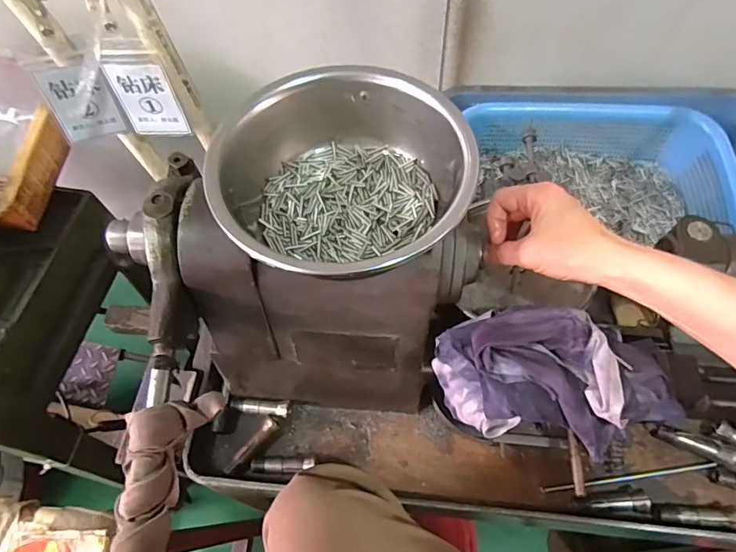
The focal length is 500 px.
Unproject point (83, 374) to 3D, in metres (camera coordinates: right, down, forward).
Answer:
(-0.724, 0.251, 1.247)

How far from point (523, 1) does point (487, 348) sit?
54.3 centimetres

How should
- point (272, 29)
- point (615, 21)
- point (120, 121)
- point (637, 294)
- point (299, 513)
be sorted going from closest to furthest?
point (637, 294) → point (299, 513) → point (120, 121) → point (615, 21) → point (272, 29)

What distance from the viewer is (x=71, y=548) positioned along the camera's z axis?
526 mm

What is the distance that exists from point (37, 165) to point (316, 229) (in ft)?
1.80

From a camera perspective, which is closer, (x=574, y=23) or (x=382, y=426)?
(x=382, y=426)

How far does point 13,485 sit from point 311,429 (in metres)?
0.99

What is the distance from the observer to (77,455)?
81.4 centimetres

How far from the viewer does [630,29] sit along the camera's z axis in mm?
689

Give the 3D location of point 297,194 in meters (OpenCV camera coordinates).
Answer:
(-0.055, -0.063, 0.389)

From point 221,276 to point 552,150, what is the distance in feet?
1.70

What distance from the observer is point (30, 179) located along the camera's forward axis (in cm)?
68.9

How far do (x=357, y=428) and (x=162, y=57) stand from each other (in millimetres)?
444

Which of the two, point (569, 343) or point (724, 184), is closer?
point (569, 343)

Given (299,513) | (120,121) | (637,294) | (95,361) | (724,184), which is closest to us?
(637,294)

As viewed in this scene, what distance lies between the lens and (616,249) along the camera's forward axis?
34.4cm

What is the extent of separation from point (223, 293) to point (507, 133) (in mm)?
472

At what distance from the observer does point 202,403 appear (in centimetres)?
38.2

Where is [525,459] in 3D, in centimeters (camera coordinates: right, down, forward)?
(17.7, 20.6, 55.2)

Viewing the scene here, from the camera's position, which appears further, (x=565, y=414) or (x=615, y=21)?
(x=615, y=21)

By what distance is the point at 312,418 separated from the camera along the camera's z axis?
599mm

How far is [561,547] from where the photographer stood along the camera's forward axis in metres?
1.06

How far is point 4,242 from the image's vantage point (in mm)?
698
